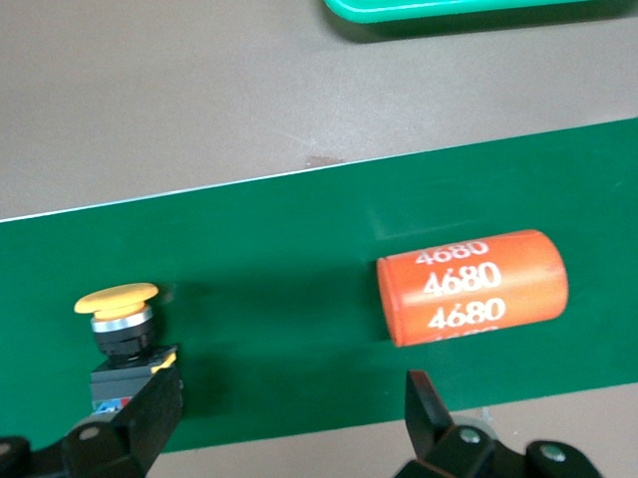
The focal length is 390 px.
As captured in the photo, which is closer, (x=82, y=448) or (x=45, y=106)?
(x=82, y=448)

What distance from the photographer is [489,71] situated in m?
0.270

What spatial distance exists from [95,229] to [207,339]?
0.281 feet

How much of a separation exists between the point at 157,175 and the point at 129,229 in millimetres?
83

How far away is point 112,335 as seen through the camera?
0.640 feet

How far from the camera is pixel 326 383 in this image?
0.218 meters

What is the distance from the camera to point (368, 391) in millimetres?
218

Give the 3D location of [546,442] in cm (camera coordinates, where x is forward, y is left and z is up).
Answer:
(10.0, -5.9, -5.3)

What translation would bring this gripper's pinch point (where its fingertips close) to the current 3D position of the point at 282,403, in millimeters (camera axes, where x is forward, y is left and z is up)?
(55, 11, -33)

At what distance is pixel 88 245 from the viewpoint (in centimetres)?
20.9

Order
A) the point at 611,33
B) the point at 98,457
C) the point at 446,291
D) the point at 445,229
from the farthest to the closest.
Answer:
1. the point at 611,33
2. the point at 445,229
3. the point at 446,291
4. the point at 98,457

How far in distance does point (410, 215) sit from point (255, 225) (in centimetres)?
8.4

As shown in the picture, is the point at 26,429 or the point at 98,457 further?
the point at 26,429

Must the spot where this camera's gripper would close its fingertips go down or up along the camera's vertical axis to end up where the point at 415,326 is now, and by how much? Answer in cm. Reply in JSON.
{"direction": "up", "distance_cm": 2.0}

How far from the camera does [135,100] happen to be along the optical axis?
0.901 ft

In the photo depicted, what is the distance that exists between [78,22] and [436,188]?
0.272 meters

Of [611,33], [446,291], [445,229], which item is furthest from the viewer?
[611,33]

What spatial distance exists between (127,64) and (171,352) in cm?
20.5

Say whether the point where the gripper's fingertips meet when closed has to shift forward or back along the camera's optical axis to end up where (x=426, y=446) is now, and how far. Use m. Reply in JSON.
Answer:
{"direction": "back", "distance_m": 0.045}

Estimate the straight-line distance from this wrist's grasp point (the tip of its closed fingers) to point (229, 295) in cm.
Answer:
7.0

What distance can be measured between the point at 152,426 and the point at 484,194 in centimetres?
18.7

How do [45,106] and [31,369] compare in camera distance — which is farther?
[45,106]

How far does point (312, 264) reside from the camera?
211mm

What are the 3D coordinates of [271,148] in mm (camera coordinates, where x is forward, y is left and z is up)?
(277, 36, 66)

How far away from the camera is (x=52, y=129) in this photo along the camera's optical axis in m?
0.277

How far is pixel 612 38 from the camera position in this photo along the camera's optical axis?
0.267m

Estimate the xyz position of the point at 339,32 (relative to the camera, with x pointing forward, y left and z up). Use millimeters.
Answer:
(268, -12, 146)
